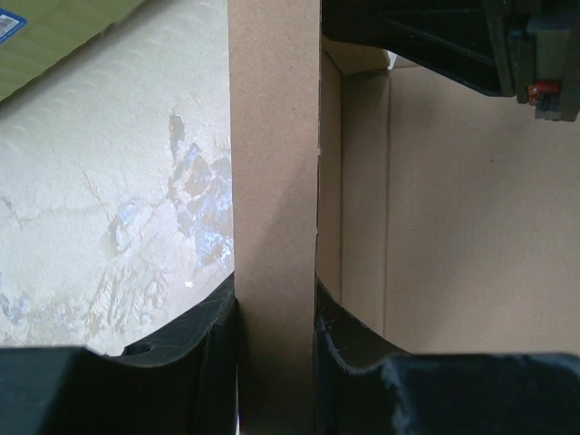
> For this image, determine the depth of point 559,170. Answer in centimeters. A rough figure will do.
The camera is 18 centimeters from point 559,170.
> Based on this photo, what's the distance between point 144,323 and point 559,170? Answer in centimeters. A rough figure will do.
It's about 30 centimeters.
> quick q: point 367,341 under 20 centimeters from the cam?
yes
